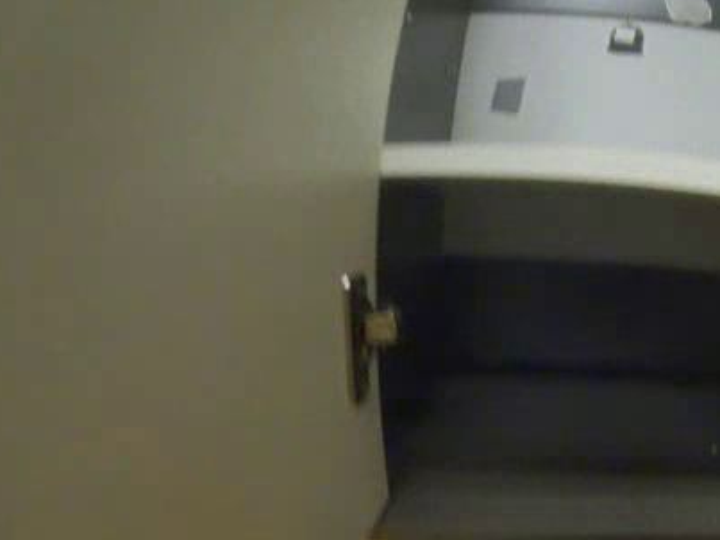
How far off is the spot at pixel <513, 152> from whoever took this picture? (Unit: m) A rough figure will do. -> 0.24 m
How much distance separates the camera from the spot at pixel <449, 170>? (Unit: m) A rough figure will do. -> 0.25 m
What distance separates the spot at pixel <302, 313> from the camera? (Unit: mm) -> 202 mm
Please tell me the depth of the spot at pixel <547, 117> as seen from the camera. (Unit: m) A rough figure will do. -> 0.50 m
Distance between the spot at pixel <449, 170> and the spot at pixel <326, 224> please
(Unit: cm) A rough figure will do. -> 6 cm
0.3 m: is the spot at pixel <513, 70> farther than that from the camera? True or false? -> true
